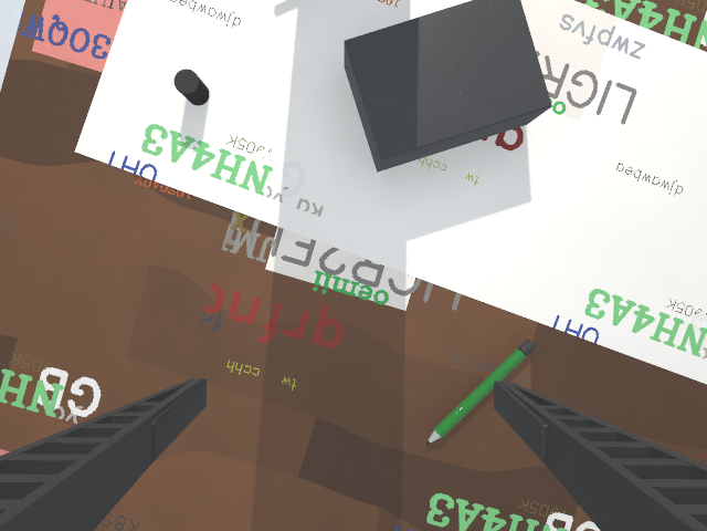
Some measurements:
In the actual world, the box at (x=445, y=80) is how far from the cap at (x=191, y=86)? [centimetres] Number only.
15.8
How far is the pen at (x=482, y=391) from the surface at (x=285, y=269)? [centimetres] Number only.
15.9
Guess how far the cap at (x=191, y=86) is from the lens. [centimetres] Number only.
25.6
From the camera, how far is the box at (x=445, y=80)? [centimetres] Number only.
24.3
